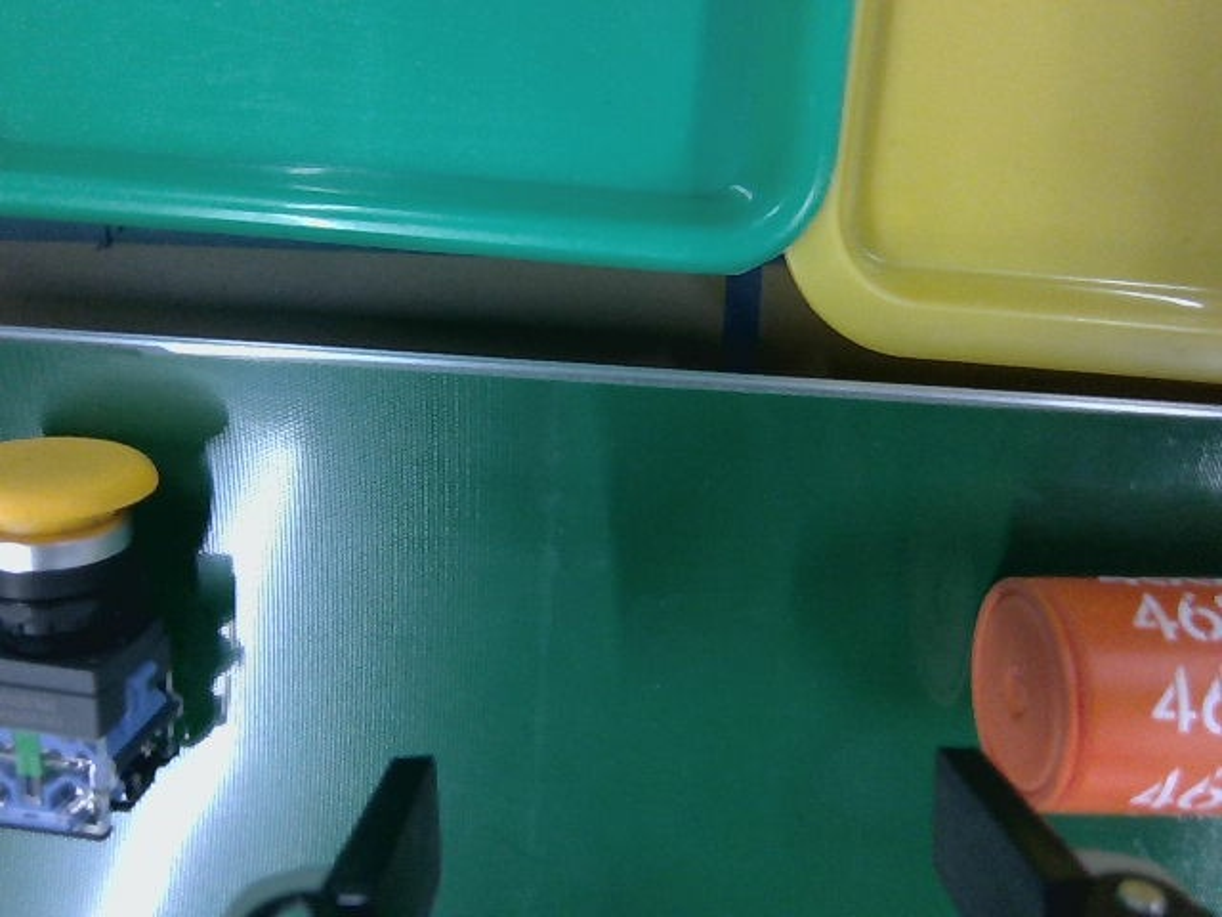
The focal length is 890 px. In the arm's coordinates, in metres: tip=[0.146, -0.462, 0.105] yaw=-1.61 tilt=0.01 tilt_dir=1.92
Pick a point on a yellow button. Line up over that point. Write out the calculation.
Yellow button: at (67, 593)
Going straight down, the gripper lands at: (670, 692)
Error right in the picture ≈ -0.120 m
Error up in the picture ≈ 0.031 m
Picture right, in the arm's axes = (cos(yaw), sin(yaw)) = (cos(-1.61), sin(-1.61)) = (-0.039, -0.999)
Picture up, in the arm's axes = (-sin(yaw), cos(yaw)) = (0.999, -0.039)
Move = error right × picture right + error up × picture up = -0.120 × (-0.039, -0.999) + 0.031 × (0.999, -0.039) = (0.036, 0.119) m
Goal = tip + move = (0.146, -0.462) + (0.036, 0.119) = (0.182, -0.343) m
Length of the move = √(0.036² + 0.119²) = 0.124 m
Lined up to begin with (within 0.02 m)? 0.124 ≥ 0.02, so no
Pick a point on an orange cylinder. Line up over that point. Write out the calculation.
Orange cylinder: at (1108, 698)
Going straight down, the gripper lands at: (670, 692)
Error right in the picture ≈ 0.081 m
Error up in the picture ≈ 0.010 m
Picture right, in the arm's axes = (cos(yaw), sin(yaw)) = (cos(-1.61), sin(-1.61)) = (-0.039, -0.999)
Picture up, in the arm's axes = (-sin(yaw), cos(yaw)) = (0.999, -0.039)
Move = error right × picture right + error up × picture up = 0.081 × (-0.039, -0.999) + 0.010 × (0.999, -0.039) = (0.007, -0.081) m
Goal = tip + move = (0.146, -0.462) + (0.007, -0.081) = (0.153, -0.543) m
Length of the move = √(0.007² + (-0.081)²) = 0.081 m
Lined up to begin with (within 0.02 m)? 0.081 ≥ 0.02, so no
